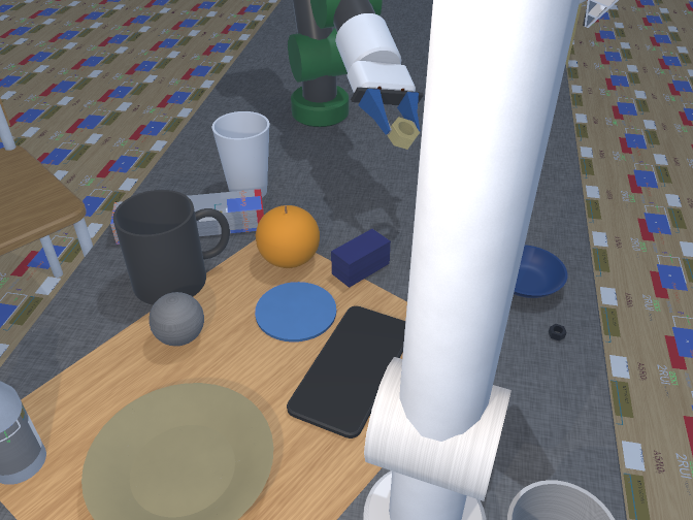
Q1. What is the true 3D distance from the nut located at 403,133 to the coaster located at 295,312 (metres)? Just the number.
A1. 0.245

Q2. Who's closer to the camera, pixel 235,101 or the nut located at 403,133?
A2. nut located at 403,133

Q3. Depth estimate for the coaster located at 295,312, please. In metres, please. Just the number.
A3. 0.744

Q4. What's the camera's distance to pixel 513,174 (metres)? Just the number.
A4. 0.288

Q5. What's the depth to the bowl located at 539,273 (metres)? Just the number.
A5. 0.793

